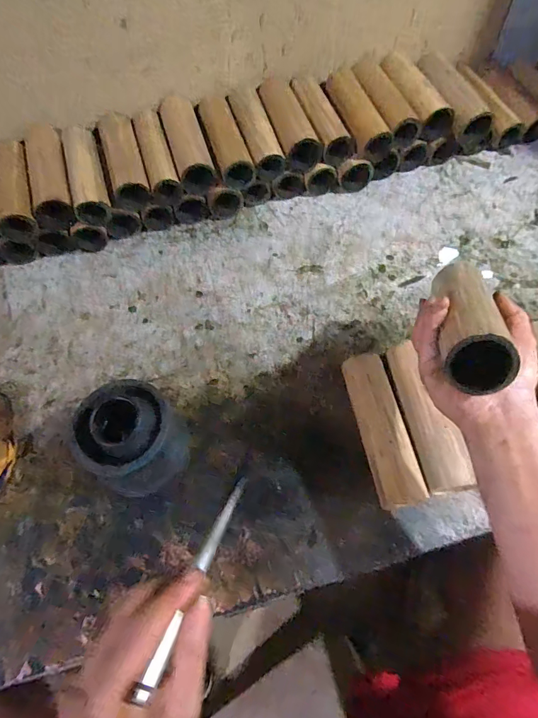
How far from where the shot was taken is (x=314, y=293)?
60.8cm

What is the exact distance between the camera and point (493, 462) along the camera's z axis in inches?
12.40

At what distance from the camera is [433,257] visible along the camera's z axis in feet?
2.051

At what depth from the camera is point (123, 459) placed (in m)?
0.391

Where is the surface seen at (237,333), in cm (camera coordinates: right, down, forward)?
(-4.4, -3.6, 57.9)

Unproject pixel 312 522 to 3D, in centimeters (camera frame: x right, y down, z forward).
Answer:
(4.8, 18.3, 45.7)

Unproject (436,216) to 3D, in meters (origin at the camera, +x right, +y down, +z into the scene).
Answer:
(0.272, -0.232, 0.660)

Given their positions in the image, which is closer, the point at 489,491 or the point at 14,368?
the point at 489,491

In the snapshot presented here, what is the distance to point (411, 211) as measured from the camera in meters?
0.667

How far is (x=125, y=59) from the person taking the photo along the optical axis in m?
0.620

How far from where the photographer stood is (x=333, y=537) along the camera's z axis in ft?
1.472

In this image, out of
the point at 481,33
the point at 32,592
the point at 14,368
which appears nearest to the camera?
the point at 32,592

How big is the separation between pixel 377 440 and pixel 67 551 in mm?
364

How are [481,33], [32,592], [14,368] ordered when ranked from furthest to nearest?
[481,33], [14,368], [32,592]

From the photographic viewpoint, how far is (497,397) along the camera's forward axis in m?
0.321

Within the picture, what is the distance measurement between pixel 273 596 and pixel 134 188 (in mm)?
566

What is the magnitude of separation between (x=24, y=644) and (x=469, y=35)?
1.071m

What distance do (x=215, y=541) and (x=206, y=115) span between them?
646 millimetres

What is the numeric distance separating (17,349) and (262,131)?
49.2 centimetres

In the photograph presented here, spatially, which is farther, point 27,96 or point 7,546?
point 27,96

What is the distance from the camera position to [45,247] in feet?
2.099

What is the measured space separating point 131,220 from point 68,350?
8.84 inches
